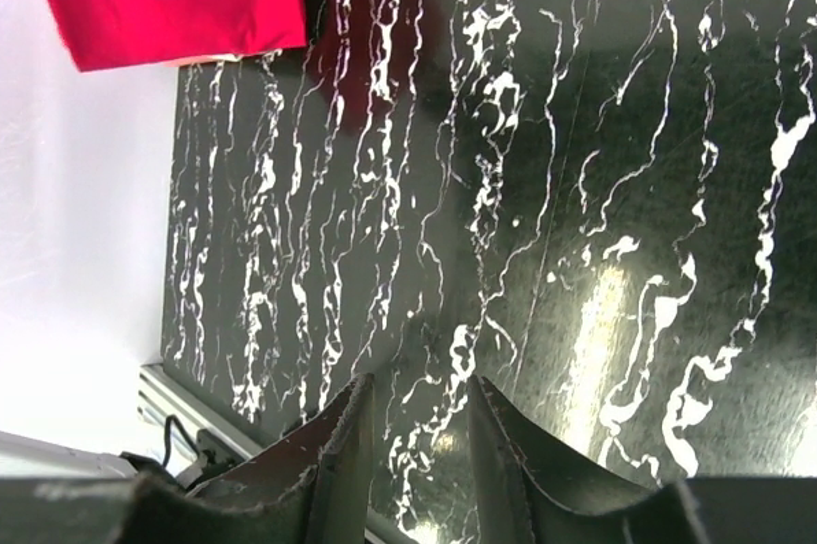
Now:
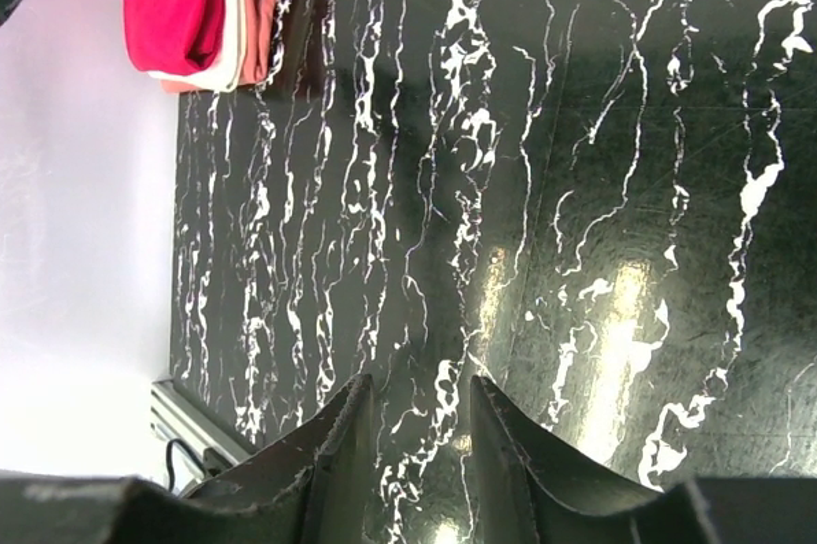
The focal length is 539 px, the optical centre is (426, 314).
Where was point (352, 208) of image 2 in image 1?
[365, 177]
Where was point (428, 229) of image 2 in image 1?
[446, 195]
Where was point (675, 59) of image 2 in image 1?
[706, 18]
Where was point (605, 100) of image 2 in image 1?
[634, 60]
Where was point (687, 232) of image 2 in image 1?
[716, 187]
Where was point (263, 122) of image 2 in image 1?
[271, 93]
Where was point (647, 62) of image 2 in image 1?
[678, 21]
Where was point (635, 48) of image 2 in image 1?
[665, 8]
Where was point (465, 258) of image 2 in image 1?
[484, 222]
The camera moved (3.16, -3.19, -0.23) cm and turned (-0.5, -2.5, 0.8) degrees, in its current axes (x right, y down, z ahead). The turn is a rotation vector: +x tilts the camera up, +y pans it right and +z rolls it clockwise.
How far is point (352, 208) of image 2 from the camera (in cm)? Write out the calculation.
Same point in image 1: (365, 177)
Lens distortion: small
With the camera's turn undone = (365, 177) rotated by (0.5, 2.5, -0.8) degrees = (387, 173)
Shift in x = 387 - 352 = 35 px
Pixels from centre = 387 - 426 = -39 px
Depth = (focal length · move right - pixels from centre · move ahead) / shift = (539 · 3.16 - (-39) · (-0.23)) / 35 = (1703.24 - 8.97) / 35 = 1694.27 / 35 = 48.4 cm
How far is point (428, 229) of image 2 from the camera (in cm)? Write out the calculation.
Same point in image 1: (446, 195)
Lens distortion: small
With the camera's turn undone = (446, 195) rotated by (0.5, 2.5, -0.8) degrees = (468, 189)
Shift in x = 468 - 428 = 40 px
Pixels from centre = 468 - 426 = 42 px
Depth = (focal length · move right - pixels from centre · move ahead) / shift = (539 · 3.16 - 42 · (-0.23)) / 40 = (1703.24 - (-9.66)) / 40 = 1712.9 / 40 = 42.8 cm
